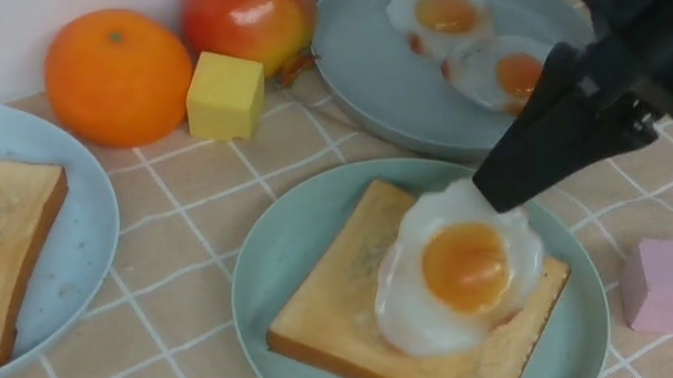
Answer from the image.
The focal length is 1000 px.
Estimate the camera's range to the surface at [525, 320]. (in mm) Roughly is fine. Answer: 486
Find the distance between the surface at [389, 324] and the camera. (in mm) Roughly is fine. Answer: 459
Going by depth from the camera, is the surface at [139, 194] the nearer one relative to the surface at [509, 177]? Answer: No
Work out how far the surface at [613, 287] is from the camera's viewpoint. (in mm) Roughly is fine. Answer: 529
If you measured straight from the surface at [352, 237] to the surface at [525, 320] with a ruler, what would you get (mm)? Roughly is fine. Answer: 97
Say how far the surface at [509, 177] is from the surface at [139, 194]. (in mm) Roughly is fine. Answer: 214
